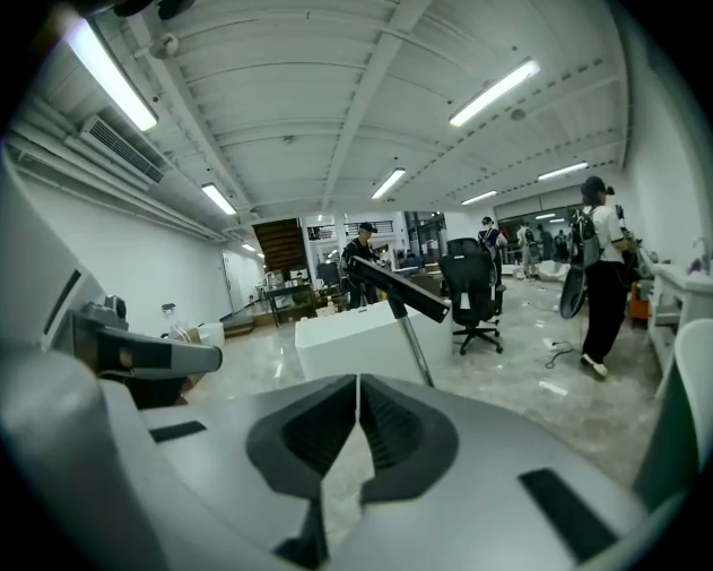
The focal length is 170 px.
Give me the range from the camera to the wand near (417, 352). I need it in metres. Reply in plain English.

That's 0.41 m.

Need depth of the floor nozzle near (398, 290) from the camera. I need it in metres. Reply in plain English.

I'd say 0.39 m.

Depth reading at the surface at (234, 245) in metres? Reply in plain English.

I'd say 4.64 m.

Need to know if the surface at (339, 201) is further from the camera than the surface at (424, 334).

Yep.

